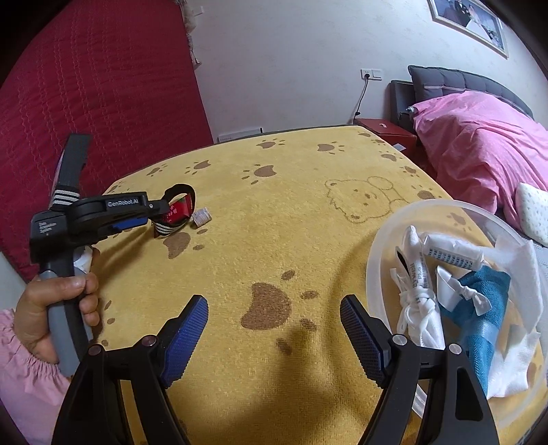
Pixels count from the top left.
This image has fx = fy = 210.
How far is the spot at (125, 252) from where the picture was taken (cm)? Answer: 24.6cm
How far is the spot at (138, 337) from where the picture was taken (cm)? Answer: 15.4cm
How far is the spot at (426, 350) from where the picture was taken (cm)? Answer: 6.3cm
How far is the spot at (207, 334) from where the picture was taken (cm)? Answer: 15.2cm
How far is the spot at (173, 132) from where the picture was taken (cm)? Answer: 110.3cm
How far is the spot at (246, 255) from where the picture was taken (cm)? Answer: 20.9cm
